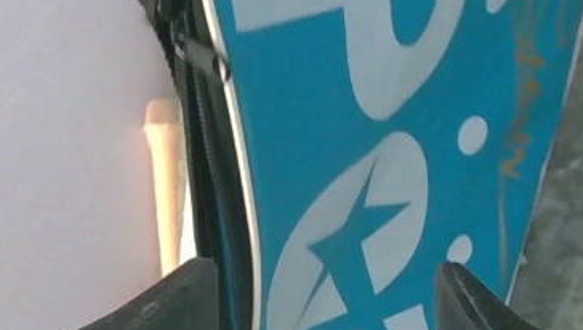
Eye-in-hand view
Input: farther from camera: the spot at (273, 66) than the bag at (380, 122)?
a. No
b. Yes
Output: a. No
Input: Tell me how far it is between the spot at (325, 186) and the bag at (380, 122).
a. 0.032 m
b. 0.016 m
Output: a. 0.032 m
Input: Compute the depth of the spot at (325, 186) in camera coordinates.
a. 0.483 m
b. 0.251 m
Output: b. 0.251 m
